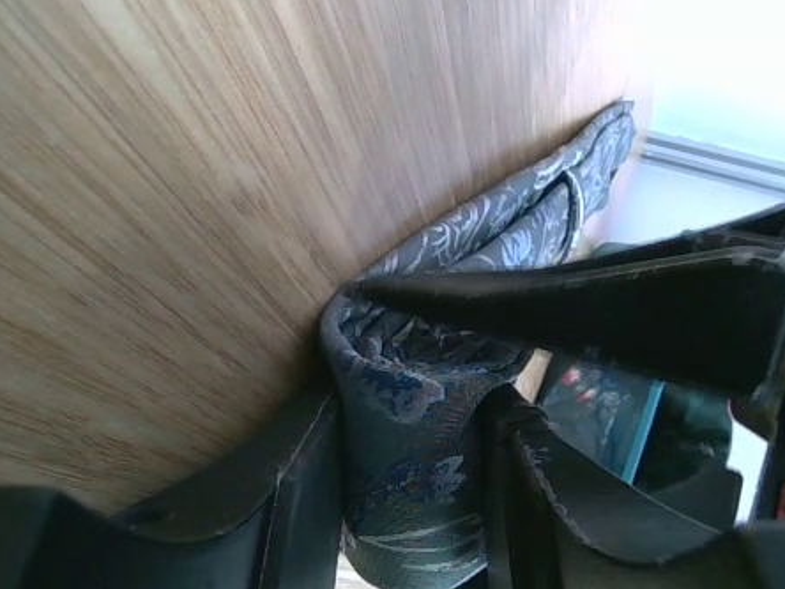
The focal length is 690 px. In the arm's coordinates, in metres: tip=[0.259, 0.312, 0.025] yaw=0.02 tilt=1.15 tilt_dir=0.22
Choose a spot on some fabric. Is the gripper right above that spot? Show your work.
Fabric: pixel (414, 379)
Where the gripper would land: (410, 390)
Error right in the picture ≈ -0.018 m
Error up in the picture ≈ 0.023 m
Picture right, in the arm's axes = (cos(yaw), sin(yaw)) = (cos(0.02), sin(0.02)) = (1.000, 0.020)
Picture up, in the arm's axes = (-sin(yaw), cos(yaw)) = (-0.020, 1.000)
Move = error right × picture right + error up × picture up = -0.018 × (1.000, 0.020) + 0.023 × (-0.020, 1.000) = (-0.018, 0.023) m
New position = tip + move = (0.259, 0.312) + (-0.018, 0.023) = (0.241, 0.335) m
Length of the move = √((-0.018)² + 0.023²) = 0.029 m
Lined up (within 0.02 m)? 0.029 ≥ 0.02, so no
